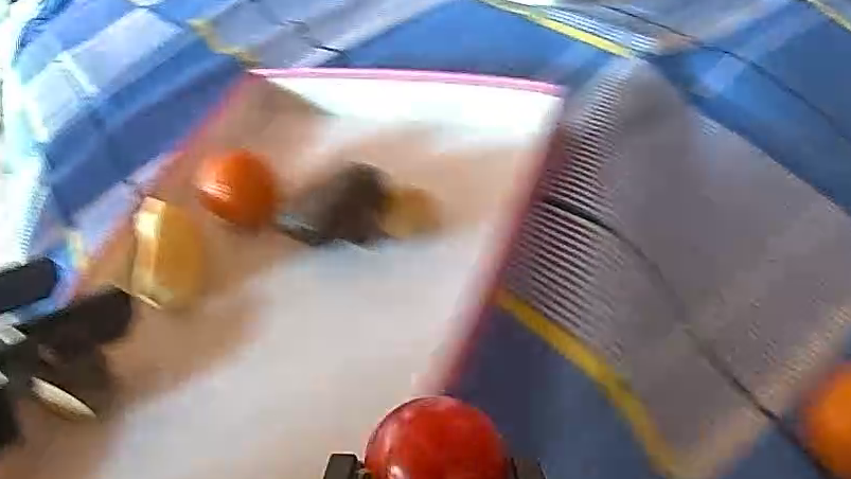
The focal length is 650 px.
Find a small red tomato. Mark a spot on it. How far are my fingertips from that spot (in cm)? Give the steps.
Where the fingertips would meet: at (436, 477), depth ≈ 12.9 cm
Small red tomato: at (438, 463), depth ≈ 10.8 cm
Forward = object depth - fingertip depth = 10.8 - 12.9 = -2.1 cm
Right of the fingertips ≈ 0.0 cm
Down from the fingertips ≈ -0.9 cm
Total distance = √(forward² + right² + down²) = √((-2.1)² + 0.0² + (-0.9)²) = 2.3 cm
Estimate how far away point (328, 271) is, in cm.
28.5
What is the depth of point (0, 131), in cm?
173.6
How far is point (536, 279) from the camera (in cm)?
25.8
